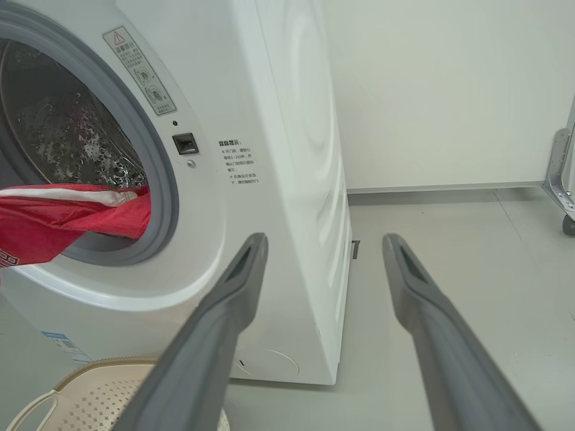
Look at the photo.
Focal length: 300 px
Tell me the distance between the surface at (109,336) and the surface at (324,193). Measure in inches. Around 18.2 in.
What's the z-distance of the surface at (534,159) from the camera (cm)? Around 77.0 cm.
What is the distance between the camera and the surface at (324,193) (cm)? Around 49.1 cm.
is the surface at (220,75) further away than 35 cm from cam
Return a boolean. False
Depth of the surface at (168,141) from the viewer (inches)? Around 12.4 in.
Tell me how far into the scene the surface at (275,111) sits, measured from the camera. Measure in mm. Around 292 mm.
